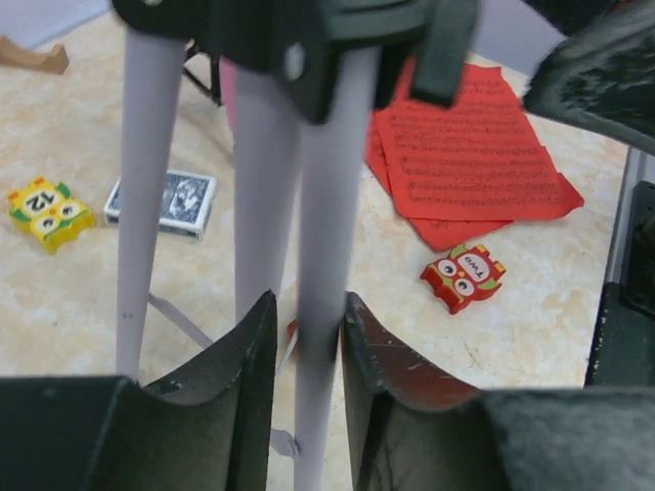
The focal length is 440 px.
Operator: what is distance of pixel x=409, y=273 to the camera
Robot: Approx. 425 millimeters.
Operator: Give the range difference of pixel x=531, y=44 relative to pixel x=533, y=387.
Robot: Approx. 318 millimeters.
Operator: What is the depth value of pixel x=588, y=345?
Robot: Approx. 410 millimeters.
Operator: Answer this for the image: pixel x=6, y=274 closer to the camera than pixel x=428, y=98? Answer yes or no.
Robot: No.
